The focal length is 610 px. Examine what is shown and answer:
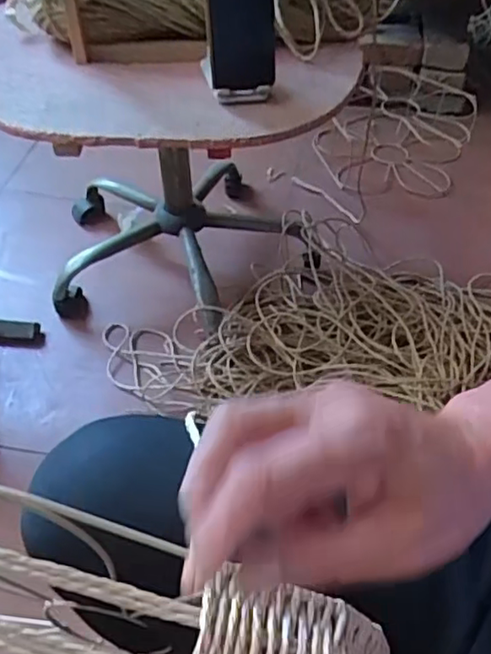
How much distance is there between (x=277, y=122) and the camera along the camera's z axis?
718mm

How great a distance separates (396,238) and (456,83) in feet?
1.686

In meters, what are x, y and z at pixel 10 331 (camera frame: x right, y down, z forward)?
(-0.378, 0.009, 1.011)

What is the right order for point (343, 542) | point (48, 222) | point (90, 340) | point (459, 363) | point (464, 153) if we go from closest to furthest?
point (343, 542)
point (459, 363)
point (90, 340)
point (48, 222)
point (464, 153)

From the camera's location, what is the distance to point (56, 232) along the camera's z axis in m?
1.184

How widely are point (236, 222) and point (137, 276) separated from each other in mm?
198

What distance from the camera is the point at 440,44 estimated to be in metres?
1.498

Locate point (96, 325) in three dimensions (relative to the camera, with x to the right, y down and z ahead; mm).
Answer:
(-254, 0, 1066)

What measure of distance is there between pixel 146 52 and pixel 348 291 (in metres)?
0.474

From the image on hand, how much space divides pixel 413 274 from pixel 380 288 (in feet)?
0.358

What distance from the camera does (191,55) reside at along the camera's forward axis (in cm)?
80.7

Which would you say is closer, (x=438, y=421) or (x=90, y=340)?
(x=438, y=421)

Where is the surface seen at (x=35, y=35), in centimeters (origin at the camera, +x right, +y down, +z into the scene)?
(-26.8, -37.1, 83.3)

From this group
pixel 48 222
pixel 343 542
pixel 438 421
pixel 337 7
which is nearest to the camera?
pixel 343 542

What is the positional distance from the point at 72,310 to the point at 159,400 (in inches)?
9.27

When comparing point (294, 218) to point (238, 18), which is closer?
point (238, 18)

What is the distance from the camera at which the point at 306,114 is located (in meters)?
0.743

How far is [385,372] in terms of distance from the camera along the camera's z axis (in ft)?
2.955

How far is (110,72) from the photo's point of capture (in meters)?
0.764

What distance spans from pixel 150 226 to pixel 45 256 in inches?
8.89

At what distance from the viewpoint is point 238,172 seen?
50.36 inches

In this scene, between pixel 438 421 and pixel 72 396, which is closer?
pixel 438 421

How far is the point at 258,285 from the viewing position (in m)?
1.083
